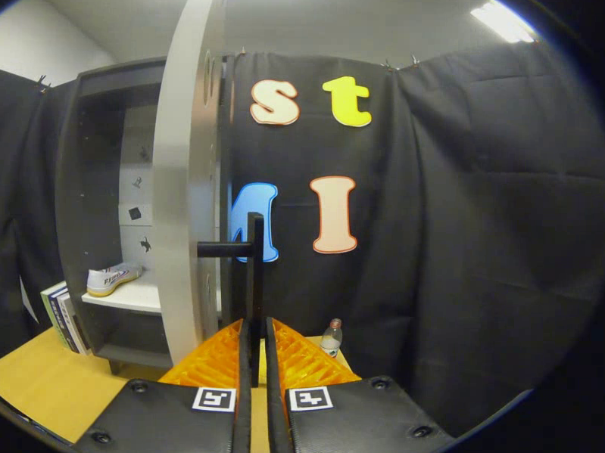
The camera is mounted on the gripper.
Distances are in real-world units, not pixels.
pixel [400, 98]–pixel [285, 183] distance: 837mm
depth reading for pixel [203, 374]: 80mm
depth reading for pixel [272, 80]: 1011mm
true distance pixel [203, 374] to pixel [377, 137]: 1270mm
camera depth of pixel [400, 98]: 1095mm
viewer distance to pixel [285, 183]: 1084mm
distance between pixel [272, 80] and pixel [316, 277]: 1123mm
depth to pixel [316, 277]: 1158mm
